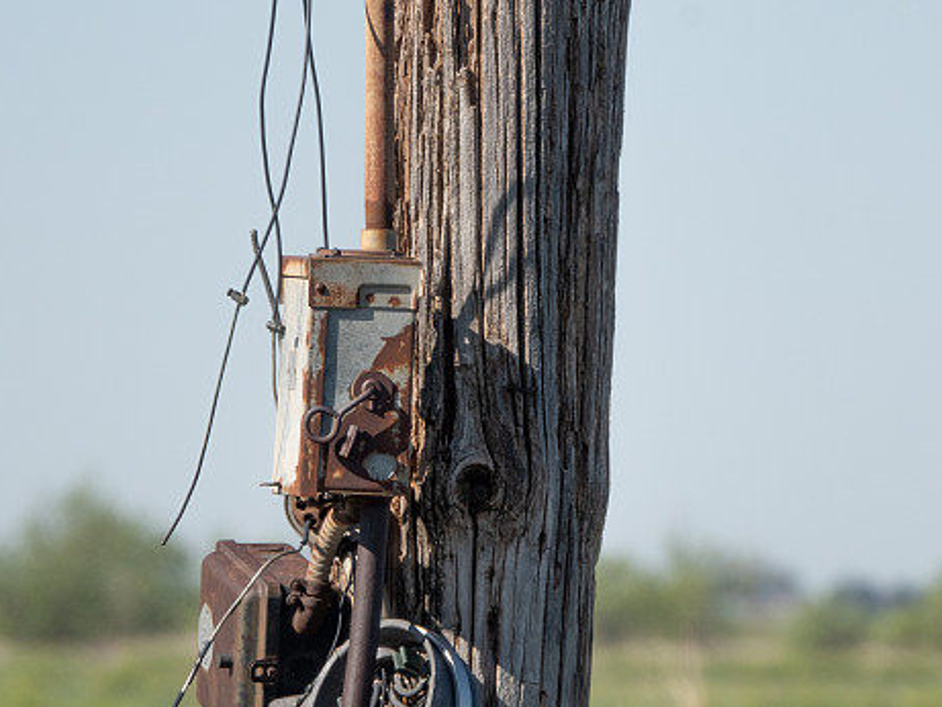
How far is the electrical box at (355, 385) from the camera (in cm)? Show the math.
Endpoints: (322, 250), (312, 522)
Real size ≈ 24.5 cm
Apparent size = √((322 - 312)² + (522 - 250)²) = 272 px
Focal length ≈ 11980 px
Distance = focal length × real size / apparent size = 11980 × 24.5 / 272 = 1079.1 cm
